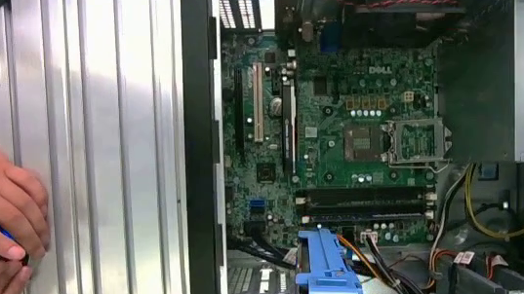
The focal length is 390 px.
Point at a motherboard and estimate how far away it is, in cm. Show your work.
Pixel: (335, 136)
Opposite edges: (333, 52), (336, 229)
Apparent size = √((336 − 333)² + (229 − 52)²) = 177 px
Physical size ≈ 20.1 cm
Distance from the camera = focal length × physical size ÷ apparent size = 390 × 20.1 ÷ 177 = 44.3 cm
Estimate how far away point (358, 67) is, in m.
0.442
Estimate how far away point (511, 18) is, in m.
0.311
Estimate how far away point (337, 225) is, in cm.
43.7
